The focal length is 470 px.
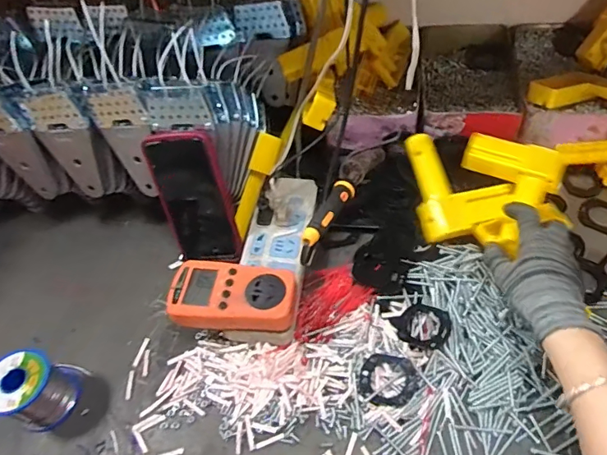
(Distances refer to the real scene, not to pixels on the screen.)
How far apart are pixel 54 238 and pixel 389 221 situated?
47.4 centimetres

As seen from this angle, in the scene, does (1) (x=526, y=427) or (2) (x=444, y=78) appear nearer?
(1) (x=526, y=427)

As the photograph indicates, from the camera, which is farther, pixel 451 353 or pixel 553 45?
pixel 553 45

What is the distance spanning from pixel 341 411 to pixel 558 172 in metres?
0.38

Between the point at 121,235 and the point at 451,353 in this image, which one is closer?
the point at 451,353

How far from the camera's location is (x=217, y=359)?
0.52 metres

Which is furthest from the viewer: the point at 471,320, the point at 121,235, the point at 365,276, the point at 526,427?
the point at 121,235

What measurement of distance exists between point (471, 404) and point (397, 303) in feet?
0.44

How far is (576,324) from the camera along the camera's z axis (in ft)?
1.30

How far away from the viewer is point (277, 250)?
1.853ft

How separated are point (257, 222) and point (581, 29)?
0.56 m

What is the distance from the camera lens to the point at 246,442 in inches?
18.68

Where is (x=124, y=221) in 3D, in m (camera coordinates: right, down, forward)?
(-0.249, -0.008, 0.683)

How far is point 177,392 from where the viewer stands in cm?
51.7

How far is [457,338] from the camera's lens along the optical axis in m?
0.49

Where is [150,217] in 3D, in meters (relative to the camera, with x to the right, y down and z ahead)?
(-0.209, -0.014, 0.671)

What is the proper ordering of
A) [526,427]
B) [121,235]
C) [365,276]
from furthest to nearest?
[121,235], [365,276], [526,427]

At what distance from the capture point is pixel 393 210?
1.915ft

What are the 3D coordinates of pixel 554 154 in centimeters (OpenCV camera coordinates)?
(29.7, -8.6, 52.8)

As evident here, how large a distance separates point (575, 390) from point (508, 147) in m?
0.30

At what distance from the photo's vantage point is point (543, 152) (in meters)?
0.53

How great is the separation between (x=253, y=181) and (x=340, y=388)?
27.1 cm

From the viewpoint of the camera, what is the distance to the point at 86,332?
586mm
